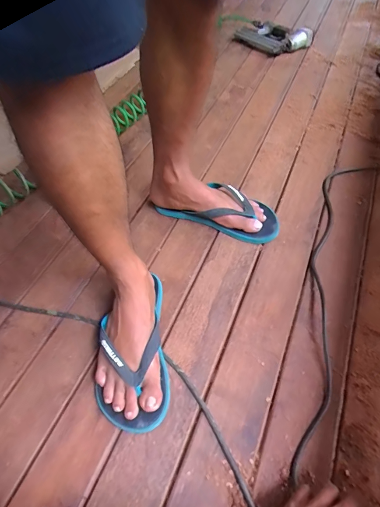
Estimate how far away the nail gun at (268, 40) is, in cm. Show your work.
Endpoints: (234, 32), (311, 44)
Actual span ≈ 28.0 cm
Span in pixels = √((311 - 234)² + (44 - 32)²) = 78 px
Focal length ≈ 350 px
Depth = focal length · actual span / span in pixels = 350 · 28.0 / 78 = 125.6 cm
